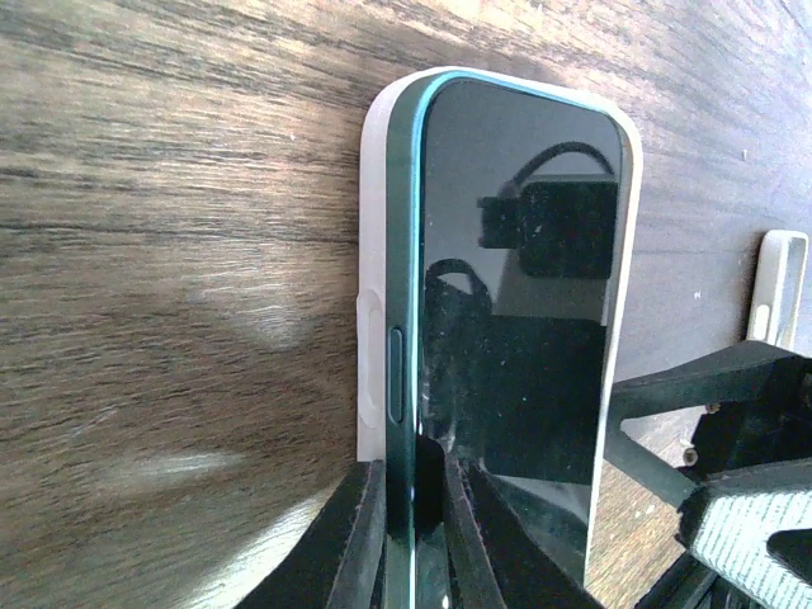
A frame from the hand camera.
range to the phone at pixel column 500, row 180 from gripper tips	6.0 cm
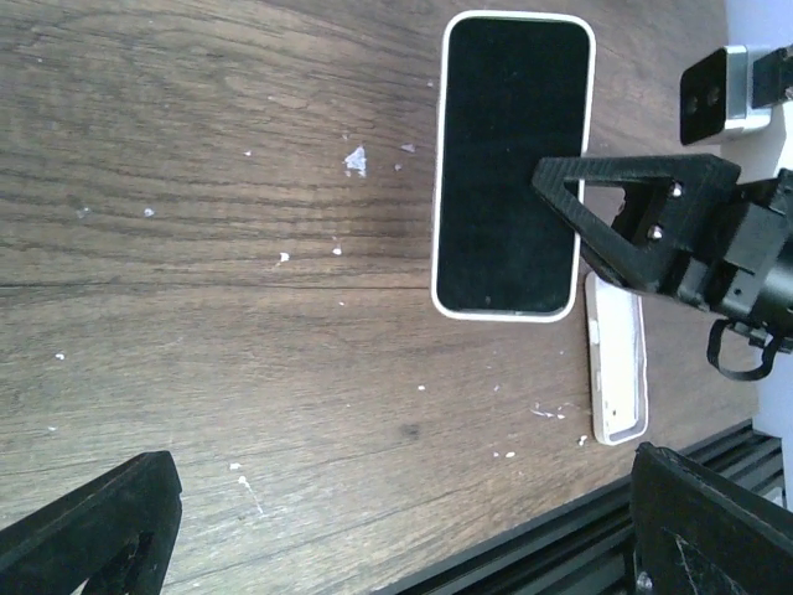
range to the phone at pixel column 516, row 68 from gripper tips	21.3 cm
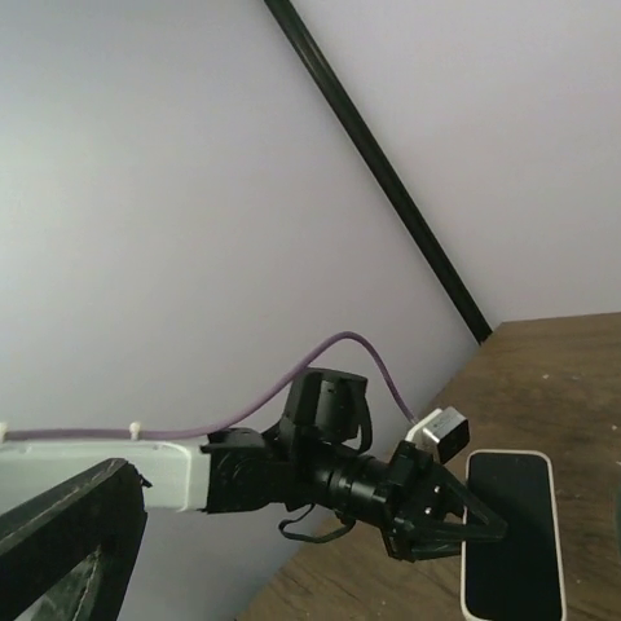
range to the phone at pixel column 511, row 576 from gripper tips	35.3 cm
